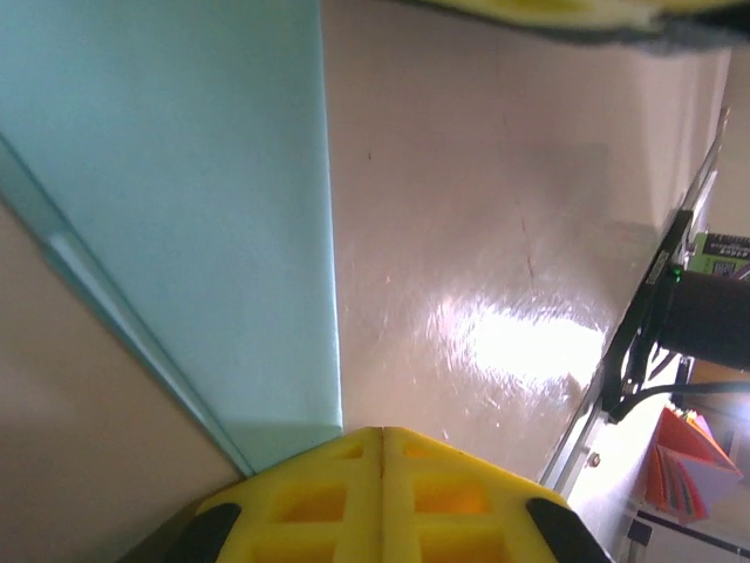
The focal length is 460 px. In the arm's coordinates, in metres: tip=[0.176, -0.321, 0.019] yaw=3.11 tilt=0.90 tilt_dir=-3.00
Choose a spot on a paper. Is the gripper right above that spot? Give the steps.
Paper: pixel (176, 199)
Where the gripper would land: (361, 441)
Offset right in the picture ≈ -0.034 m
Offset up in the picture ≈ 0.055 m
Picture right, in the arm's axes = (cos(yaw), sin(yaw)) = (cos(3.11), sin(3.11)) = (-1.000, 0.032)
Picture up, in the arm's axes = (-sin(yaw), cos(yaw)) = (-0.032, -1.000)
Move = offset right × picture right + offset up × picture up = -0.034 × (-1.000, 0.032) + 0.055 × (-0.032, -1.000) = (0.032, -0.056) m
New position = tip + move = (0.176, -0.321) + (0.032, -0.056) = (0.208, -0.377) m
Distance to move = √(0.032² + (-0.056)²) = 0.064 m
Lined up (within 0.02 m)? 0.064 ≥ 0.02, so no
